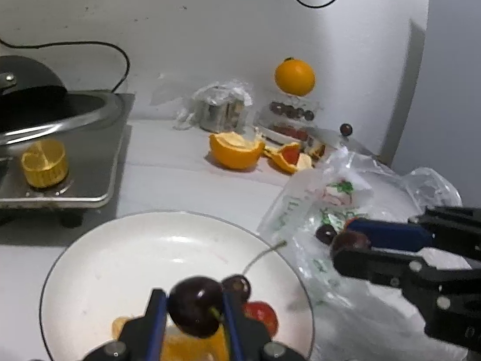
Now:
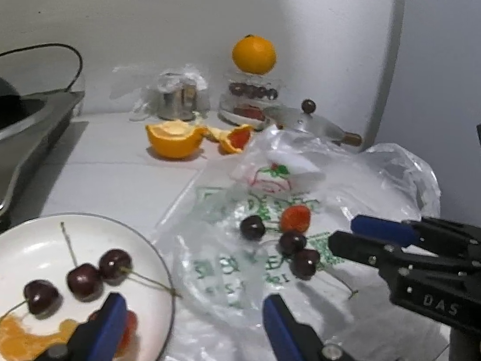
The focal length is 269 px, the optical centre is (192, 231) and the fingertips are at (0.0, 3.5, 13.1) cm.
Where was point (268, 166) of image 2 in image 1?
[336, 182]
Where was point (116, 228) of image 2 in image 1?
[227, 229]
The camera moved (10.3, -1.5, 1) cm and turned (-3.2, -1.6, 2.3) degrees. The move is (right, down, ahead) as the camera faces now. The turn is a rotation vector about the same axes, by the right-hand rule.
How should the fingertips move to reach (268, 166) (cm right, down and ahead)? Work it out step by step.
Match in image 1: (336, 182)
Lens distortion: too large to triangulate
Depth ≈ 28.1 cm
Right of the camera ≈ 8.3 cm
Down from the camera ≈ -7.2 cm
Offset = (right, down, depth) - fingertips = (8.3, -7.2, 28.1) - (0.0, 3.5, 13.1) = (8.3, -10.7, 15.0) cm
Is that point where the fingertips would close? no
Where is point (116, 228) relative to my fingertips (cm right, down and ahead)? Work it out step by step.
Match in image 1: (227, 229)
Lens distortion: small
Without the rotation = (227, 229) rotated by (3.2, 1.6, -2.3) degrees = (234, 212)
Parallax in x = 234 - 116 = 118 px
Pixels from centre = 234 - 192 = 42 px
Depth = (focal length · move right - pixels from centre · move ahead) / parallax = (269 · 10.3 - 42 · 1) / 118 = (2770.7 - 42) / 118 = 2728.7 / 118 = 23.1 cm
Right of the camera ≈ -6.7 cm
Down from the camera ≈ -0.2 cm
Offset = (right, down, depth) - fingertips = (-6.7, -0.2, 23.1) - (0.0, 3.5, 13.1) = (-6.7, -3.7, 10.0) cm
Is that point where the fingertips would close? no
